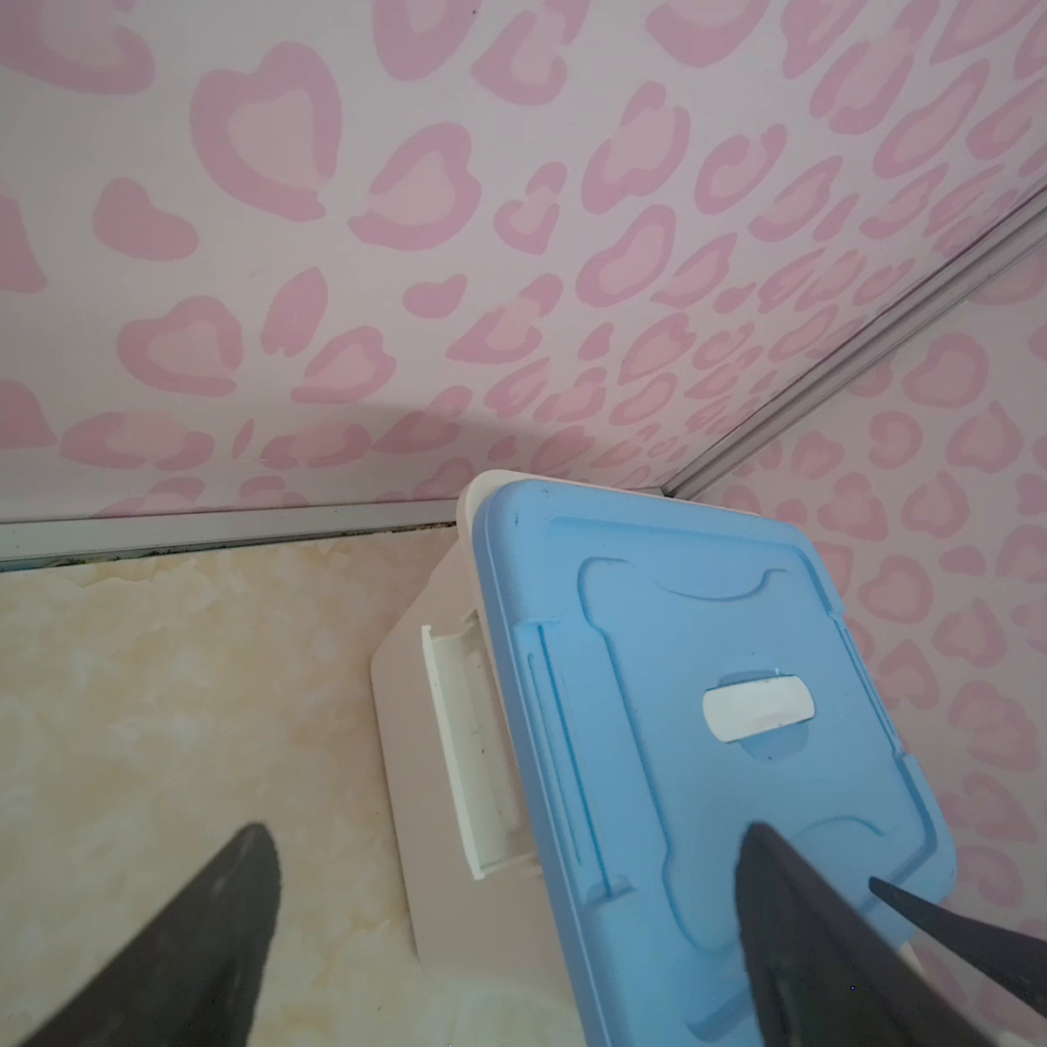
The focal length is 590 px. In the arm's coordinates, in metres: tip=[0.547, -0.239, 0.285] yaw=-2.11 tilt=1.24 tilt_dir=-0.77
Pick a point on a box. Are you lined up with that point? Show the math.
Box: at (411, 770)
Where the gripper would land if it went straight down: (150, 990)
Error right in the image ≈ 0.093 m
Error up in the image ≈ 0.093 m
Image right, in the arm's axes = (cos(yaw), sin(yaw)) = (cos(-2.11), sin(-2.11)) = (-0.513, -0.858)
Image up, in the arm's axes = (-sin(yaw), cos(yaw)) = (0.858, -0.513)
Move = error right × image right + error up × image up = 0.093 × (-0.513, -0.858) + 0.093 × (0.858, -0.513) = (0.032, -0.128) m
Target = tip + move = (0.547, -0.239) + (0.032, -0.128) = (0.579, -0.367) m
Distance to move = √(0.032² + (-0.128)²) = 0.132 m
Lined up (within 0.02 m)? 0.132 ≥ 0.02, so no
